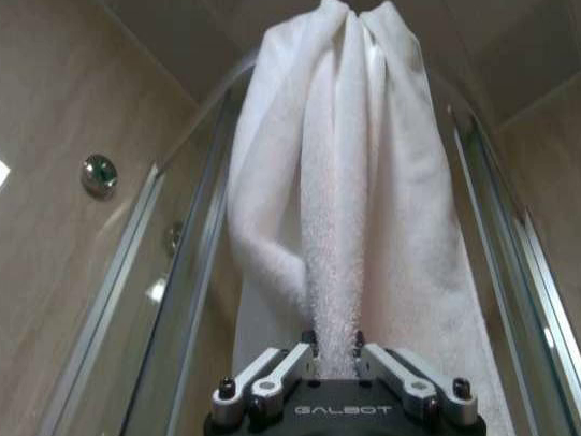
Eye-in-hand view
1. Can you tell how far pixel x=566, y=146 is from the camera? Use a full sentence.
Pixel x=566, y=146 sits 110.7 cm from the camera.
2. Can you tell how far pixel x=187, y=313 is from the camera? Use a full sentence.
Pixel x=187, y=313 sits 54.7 cm from the camera.
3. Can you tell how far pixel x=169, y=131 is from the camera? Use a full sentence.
Pixel x=169, y=131 sits 129.0 cm from the camera.
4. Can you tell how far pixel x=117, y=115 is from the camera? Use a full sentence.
Pixel x=117, y=115 sits 115.5 cm from the camera.
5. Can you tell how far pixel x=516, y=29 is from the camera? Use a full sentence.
Pixel x=516, y=29 sits 112.2 cm from the camera.
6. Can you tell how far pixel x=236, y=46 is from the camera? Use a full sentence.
Pixel x=236, y=46 sits 127.6 cm from the camera.
